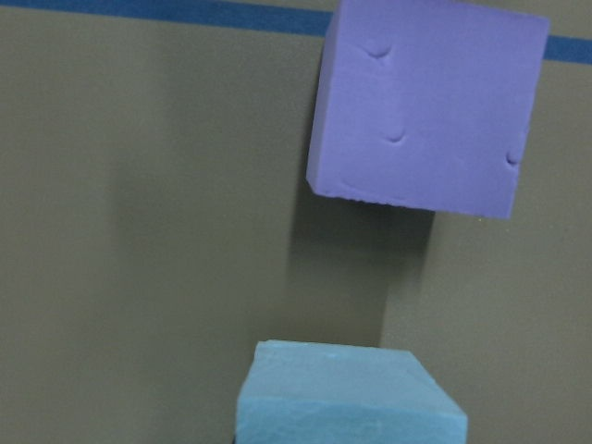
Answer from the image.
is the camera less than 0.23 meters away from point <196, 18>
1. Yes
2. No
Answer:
1
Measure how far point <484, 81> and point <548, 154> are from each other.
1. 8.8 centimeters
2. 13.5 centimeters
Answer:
1
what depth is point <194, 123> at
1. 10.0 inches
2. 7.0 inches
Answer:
2
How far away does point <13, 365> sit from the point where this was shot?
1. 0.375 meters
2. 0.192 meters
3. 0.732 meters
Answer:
2
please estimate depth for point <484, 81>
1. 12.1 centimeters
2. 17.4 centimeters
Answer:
1
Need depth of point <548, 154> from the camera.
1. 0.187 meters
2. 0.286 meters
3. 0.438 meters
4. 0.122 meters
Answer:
1
